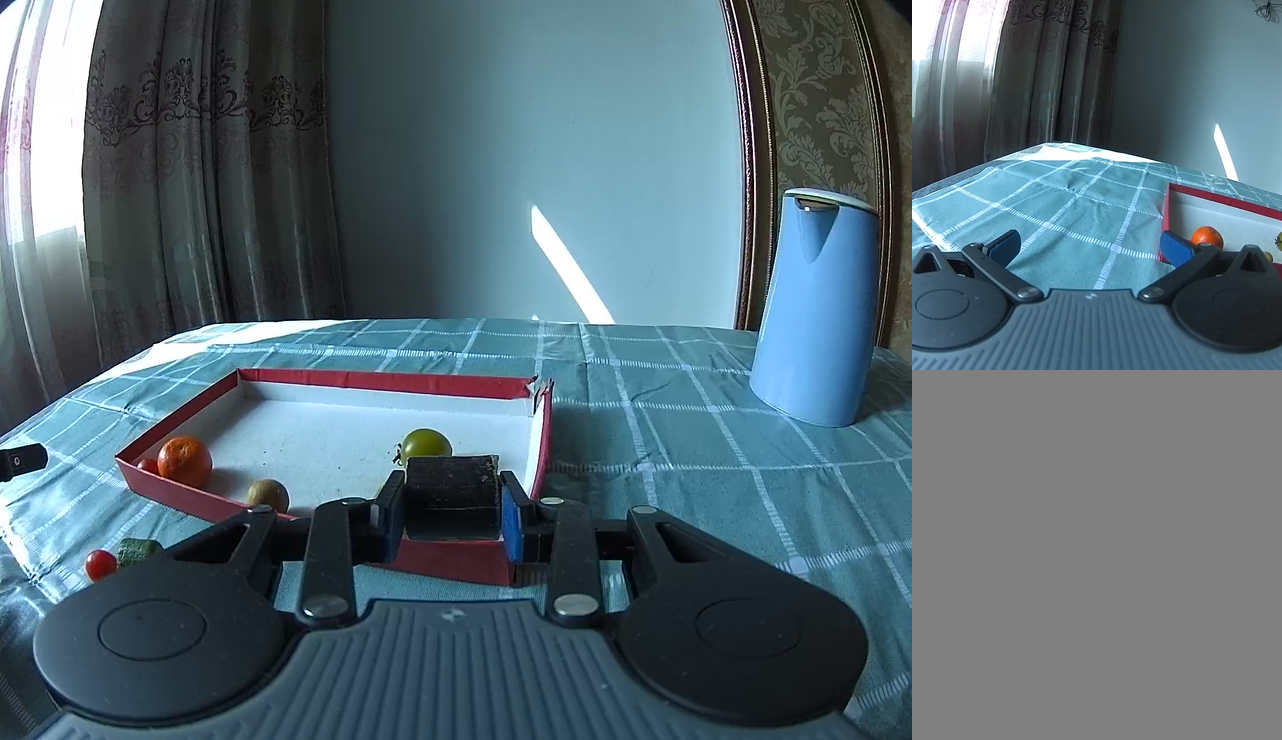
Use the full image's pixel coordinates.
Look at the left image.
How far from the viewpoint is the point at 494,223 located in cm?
111.1

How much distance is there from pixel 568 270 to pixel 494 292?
0.226m

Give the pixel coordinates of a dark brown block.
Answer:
(451, 498)

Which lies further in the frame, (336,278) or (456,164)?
(336,278)

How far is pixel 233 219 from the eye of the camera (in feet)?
3.240

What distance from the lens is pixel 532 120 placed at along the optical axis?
37.46 inches

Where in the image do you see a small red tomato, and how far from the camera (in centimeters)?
[147, 466], 26.6 centimeters

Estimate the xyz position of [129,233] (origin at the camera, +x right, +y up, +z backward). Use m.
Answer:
(-0.785, 0.353, -0.780)

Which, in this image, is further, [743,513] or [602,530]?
[743,513]

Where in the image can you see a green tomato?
(424, 442)

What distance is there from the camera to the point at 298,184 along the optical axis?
3.885 ft

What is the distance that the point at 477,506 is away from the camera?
0.396 feet

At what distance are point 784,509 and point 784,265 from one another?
0.845ft

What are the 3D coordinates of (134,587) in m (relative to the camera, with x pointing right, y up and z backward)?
(-0.052, -0.035, -0.050)

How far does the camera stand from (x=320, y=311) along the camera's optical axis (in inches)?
54.32

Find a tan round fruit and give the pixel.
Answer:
(267, 493)

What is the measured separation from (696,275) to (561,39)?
70.8cm

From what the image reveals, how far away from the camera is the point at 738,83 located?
0.594m

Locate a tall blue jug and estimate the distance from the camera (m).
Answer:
[814,311], 0.292 m

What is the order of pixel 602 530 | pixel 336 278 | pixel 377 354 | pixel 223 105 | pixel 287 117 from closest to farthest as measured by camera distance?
pixel 602 530 → pixel 377 354 → pixel 223 105 → pixel 287 117 → pixel 336 278

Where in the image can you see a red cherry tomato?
[100, 563]

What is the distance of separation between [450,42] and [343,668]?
1.354 m

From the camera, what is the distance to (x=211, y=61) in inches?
30.40
